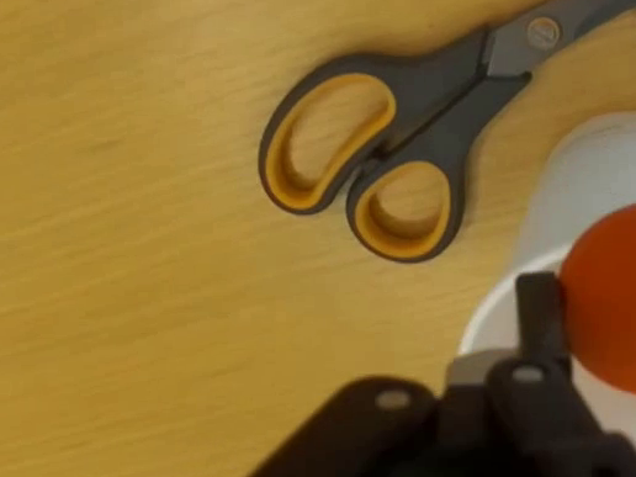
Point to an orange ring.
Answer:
(623, 297)

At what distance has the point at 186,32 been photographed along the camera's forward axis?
32.3 centimetres

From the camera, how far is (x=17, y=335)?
16.63 inches

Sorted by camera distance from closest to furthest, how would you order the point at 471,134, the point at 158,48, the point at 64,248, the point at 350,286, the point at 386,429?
the point at 386,429 → the point at 471,134 → the point at 158,48 → the point at 350,286 → the point at 64,248

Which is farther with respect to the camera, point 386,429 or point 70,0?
point 70,0

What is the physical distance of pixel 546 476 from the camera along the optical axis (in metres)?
0.095

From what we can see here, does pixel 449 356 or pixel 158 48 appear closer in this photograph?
pixel 158 48

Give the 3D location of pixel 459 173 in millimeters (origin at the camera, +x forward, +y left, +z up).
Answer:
(313, -49, 23)

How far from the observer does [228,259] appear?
1.210 feet

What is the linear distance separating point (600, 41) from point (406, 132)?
0.240 ft

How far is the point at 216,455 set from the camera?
0.428m

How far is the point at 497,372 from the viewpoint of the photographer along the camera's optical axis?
125 millimetres

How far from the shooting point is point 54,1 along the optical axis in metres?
0.331

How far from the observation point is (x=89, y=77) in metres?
0.344

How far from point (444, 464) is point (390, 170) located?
8.22 inches

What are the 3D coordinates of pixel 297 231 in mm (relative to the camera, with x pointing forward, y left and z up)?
(353, 7, 3)

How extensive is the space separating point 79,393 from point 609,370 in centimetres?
31.5

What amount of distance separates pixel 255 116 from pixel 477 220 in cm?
8.8
